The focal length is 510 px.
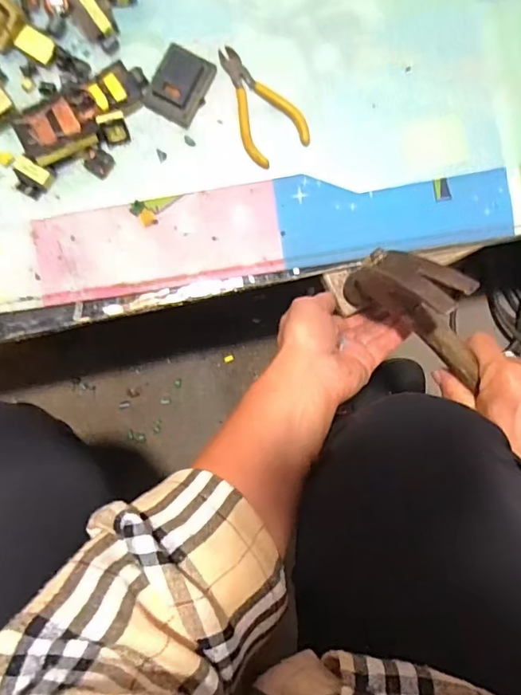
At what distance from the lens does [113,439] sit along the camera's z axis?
0.704 metres

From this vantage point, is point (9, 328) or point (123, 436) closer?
point (9, 328)

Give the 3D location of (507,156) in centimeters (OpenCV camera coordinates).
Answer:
(21.5, -16.6, 44.6)

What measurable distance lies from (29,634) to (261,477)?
0.144 meters

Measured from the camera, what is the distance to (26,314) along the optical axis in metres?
0.435

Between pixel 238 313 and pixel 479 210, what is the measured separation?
354mm

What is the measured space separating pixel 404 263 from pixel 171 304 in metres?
0.199

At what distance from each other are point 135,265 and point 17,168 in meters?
0.121

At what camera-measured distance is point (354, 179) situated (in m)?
0.441

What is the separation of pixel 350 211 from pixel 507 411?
20.9 cm

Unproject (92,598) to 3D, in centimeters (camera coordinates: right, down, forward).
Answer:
(-7.7, 11.6, 23.6)

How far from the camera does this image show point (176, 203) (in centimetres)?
43.5

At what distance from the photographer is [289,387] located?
353 millimetres

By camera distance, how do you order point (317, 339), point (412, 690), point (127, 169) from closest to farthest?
point (412, 690) → point (317, 339) → point (127, 169)

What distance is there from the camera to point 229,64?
435 millimetres

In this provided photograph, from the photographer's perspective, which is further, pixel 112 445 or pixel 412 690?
pixel 112 445

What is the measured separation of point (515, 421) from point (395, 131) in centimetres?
26.2

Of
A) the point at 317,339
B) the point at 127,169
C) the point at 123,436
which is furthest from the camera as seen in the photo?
the point at 123,436

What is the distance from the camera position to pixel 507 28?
45.3 cm

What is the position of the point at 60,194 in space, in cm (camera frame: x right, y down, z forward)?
(-16.8, -12.8, 43.0)

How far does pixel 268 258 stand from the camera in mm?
437

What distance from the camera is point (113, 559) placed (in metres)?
0.254

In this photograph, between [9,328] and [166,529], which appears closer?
[166,529]
